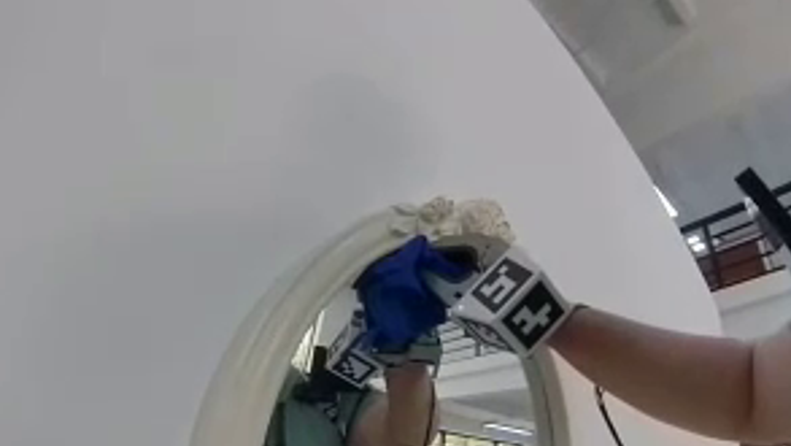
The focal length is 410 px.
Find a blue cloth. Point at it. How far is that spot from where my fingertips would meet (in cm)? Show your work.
Where the fingertips would meet: at (441, 440), depth: about 11.0 cm
Blue cloth: at (400, 306), depth: about 46.9 cm
Forward = object depth - fingertip depth = 46.9 - 11.0 = 35.9 cm
Right of the fingertips: about -2.2 cm
Down from the fingertips: about 1.0 cm
Total distance = sqrt(forward^2 + right^2 + down^2) = sqrt(35.9^2 + (-2.2)^2 + 1.0^2) = 36.0 cm
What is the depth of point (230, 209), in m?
0.384
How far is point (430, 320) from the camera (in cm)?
47.8
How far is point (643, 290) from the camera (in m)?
1.030
